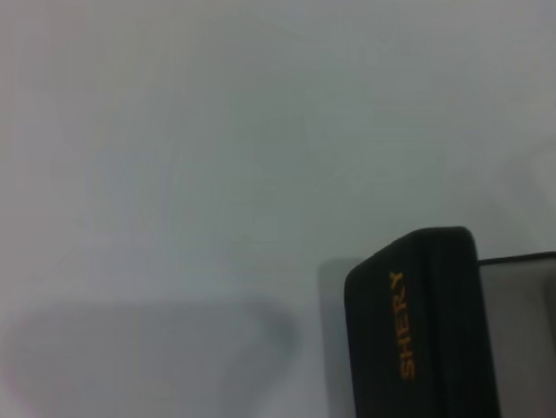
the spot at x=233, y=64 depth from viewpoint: 288 mm
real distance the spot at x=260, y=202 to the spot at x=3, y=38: 135 mm
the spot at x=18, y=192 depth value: 281 mm
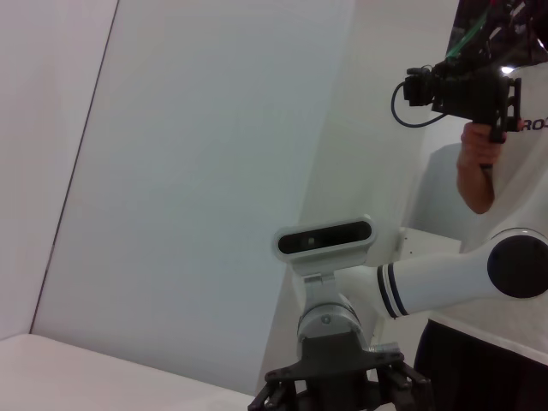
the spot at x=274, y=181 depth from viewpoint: 887 mm
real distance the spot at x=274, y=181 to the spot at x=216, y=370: 328 mm
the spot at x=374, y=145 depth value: 1875 mm
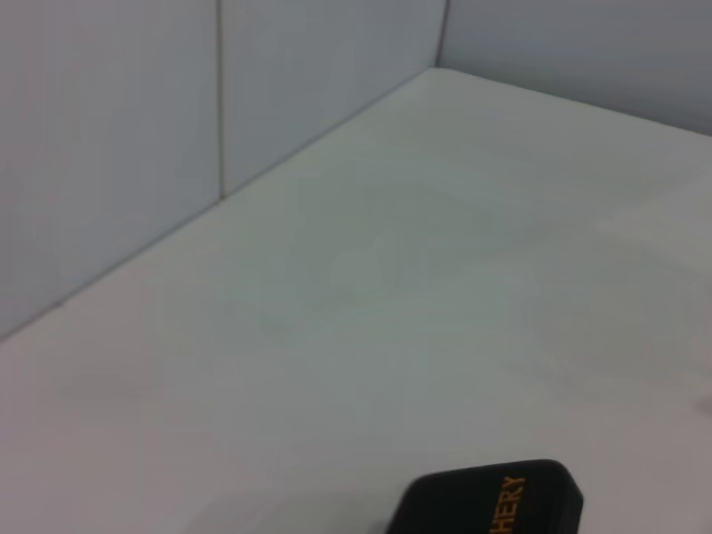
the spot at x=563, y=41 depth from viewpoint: 672 mm
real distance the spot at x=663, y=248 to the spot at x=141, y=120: 357 mm
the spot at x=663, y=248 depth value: 479 mm
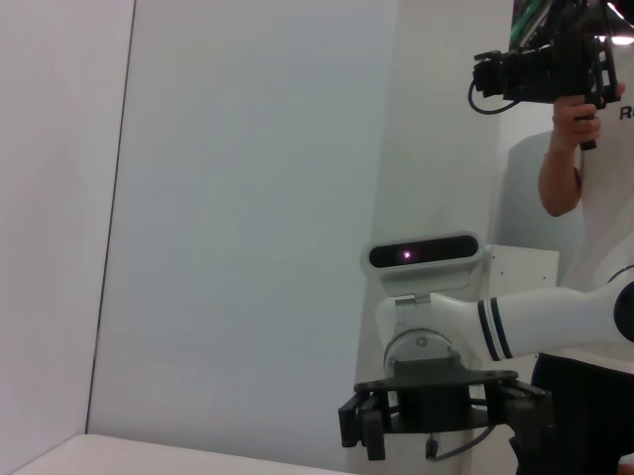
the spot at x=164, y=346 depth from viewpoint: 878 mm
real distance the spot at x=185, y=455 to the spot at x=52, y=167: 421 mm
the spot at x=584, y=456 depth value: 1158 mm
